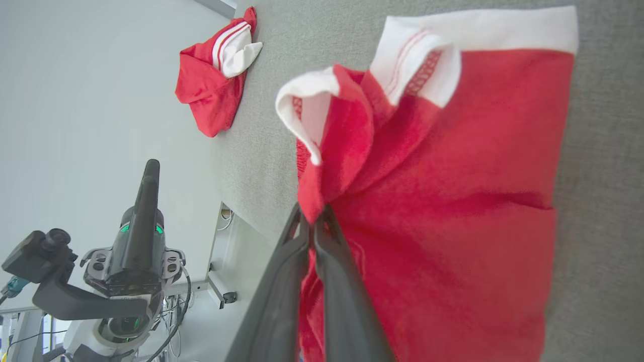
**Question:** Compute the depth of point (x=556, y=331) in camera coordinates. Report lengths in centimetres.
**Answer:** 11.4 cm

**Question:** Which would the camera see as farther away: point (x=373, y=43) or point (x=232, y=82)?
**Answer:** Point (x=232, y=82)

**Question:** In this image, is point (x=334, y=53) over 10 cm away from the camera? True or false?
**Answer:** True

**Question:** Quick one: point (x=205, y=61) nearer the lens than point (x=337, y=23)? True or false?
**Answer:** False

